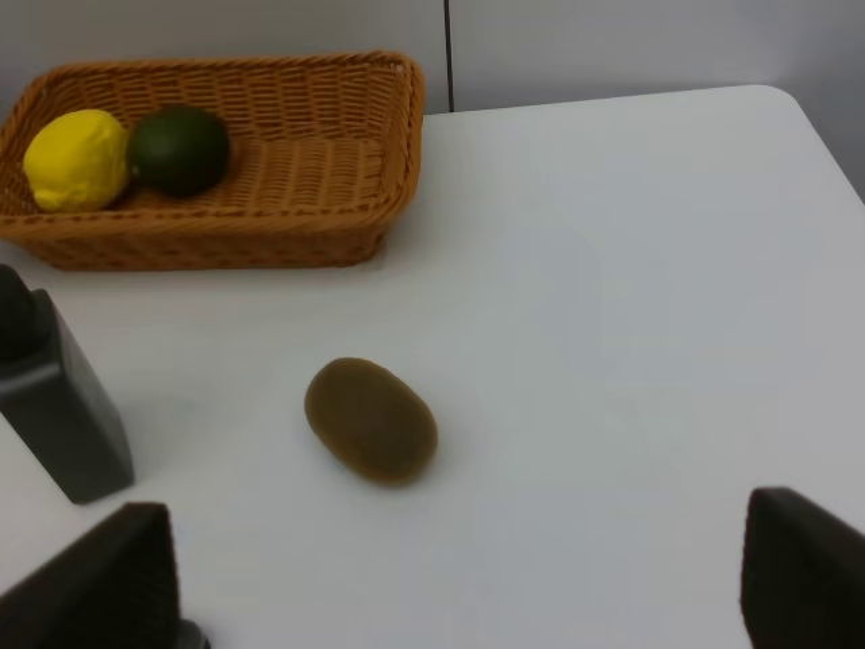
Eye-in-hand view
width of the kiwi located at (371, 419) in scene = 5.4 centimetres
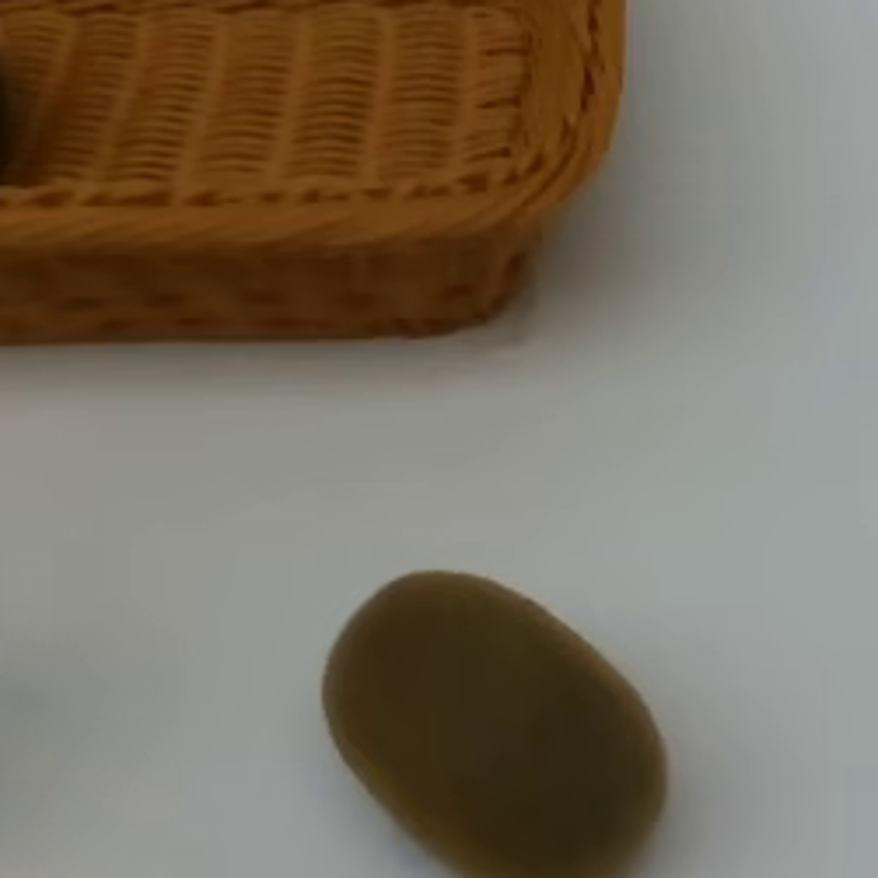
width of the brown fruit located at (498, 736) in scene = 5.4 centimetres
